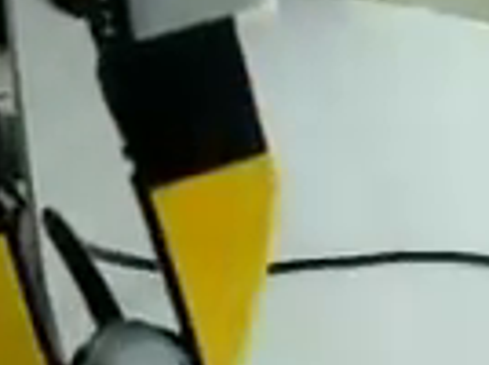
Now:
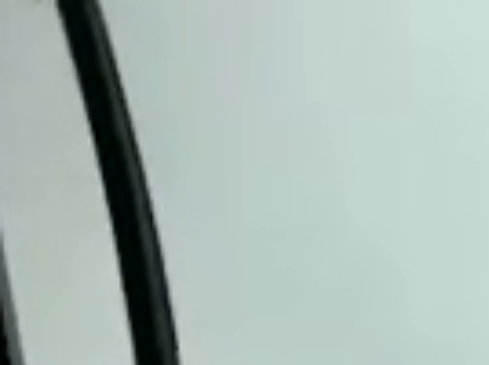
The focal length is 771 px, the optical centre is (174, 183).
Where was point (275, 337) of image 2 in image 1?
out of view
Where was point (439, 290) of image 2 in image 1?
out of view
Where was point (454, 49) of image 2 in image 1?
out of view
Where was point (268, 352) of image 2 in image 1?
out of view
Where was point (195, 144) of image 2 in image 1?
out of view
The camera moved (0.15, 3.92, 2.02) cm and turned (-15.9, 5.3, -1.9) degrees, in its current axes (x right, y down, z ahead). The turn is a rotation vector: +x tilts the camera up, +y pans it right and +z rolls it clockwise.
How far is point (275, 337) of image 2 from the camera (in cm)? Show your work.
Same point in image 1: out of view, so can't triangulate
Depth by eye ≈ 33.3 cm
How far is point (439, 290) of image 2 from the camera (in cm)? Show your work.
Same point in image 1: out of view, so can't triangulate
Depth by eye ≈ 38.1 cm
